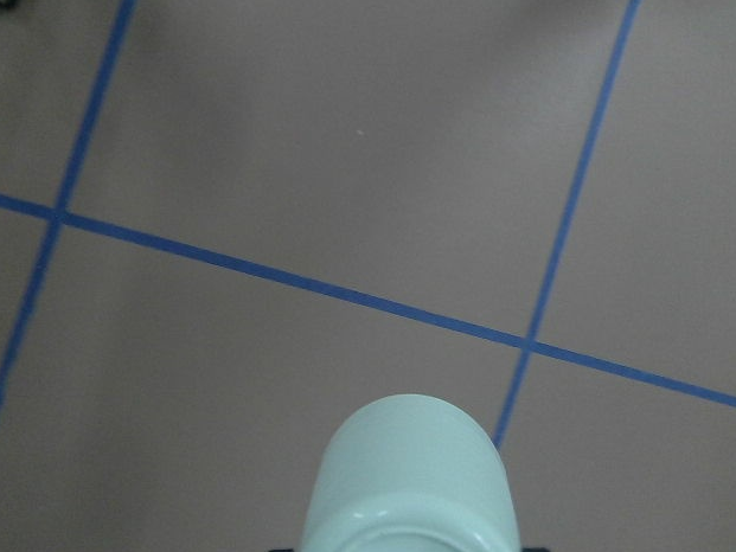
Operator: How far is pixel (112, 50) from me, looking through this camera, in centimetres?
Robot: approx. 40.7 cm
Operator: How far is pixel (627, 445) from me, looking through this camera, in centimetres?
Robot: approx. 52.3 cm
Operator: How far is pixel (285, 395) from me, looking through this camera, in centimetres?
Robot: approx. 45.4 cm
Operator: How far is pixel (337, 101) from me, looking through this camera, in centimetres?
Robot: approx. 44.3 cm
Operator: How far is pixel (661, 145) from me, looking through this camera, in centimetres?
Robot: approx. 50.5 cm
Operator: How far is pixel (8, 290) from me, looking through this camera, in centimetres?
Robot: approx. 40.6 cm
